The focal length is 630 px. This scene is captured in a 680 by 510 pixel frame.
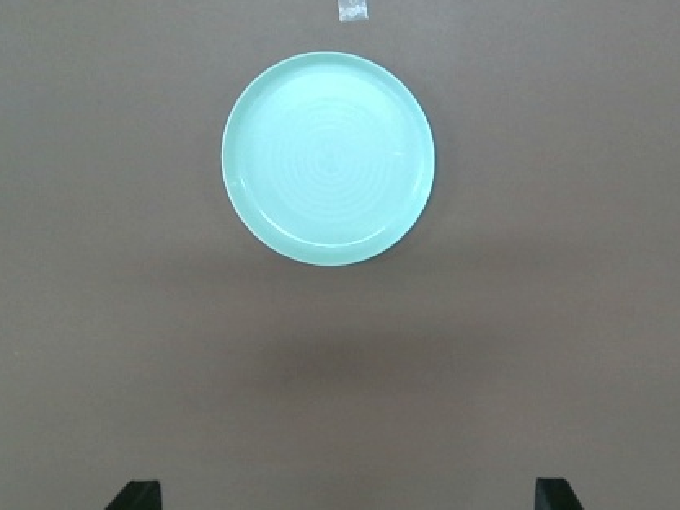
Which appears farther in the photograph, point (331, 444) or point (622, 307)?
point (331, 444)

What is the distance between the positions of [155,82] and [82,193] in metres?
0.122

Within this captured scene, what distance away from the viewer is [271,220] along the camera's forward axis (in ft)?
1.911

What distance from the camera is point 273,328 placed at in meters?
0.609

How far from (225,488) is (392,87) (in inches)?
16.91

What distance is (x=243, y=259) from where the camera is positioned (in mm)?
594

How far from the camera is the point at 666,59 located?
20.83 inches

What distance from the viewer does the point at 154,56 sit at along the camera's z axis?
0.555 metres

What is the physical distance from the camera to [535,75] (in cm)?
54.0

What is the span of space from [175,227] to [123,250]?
54 millimetres

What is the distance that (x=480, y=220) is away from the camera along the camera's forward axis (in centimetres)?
57.3

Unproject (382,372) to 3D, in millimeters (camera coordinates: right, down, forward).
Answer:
(42, 114, 614)

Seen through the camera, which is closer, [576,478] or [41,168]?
[41,168]

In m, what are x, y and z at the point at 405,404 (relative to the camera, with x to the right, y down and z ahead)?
(0.065, 0.148, 0.621)

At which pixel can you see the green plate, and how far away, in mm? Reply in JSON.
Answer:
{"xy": [328, 160], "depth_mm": 567}

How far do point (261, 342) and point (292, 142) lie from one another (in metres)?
0.193

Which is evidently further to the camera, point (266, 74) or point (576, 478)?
point (576, 478)

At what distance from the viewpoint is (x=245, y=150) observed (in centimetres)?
56.9
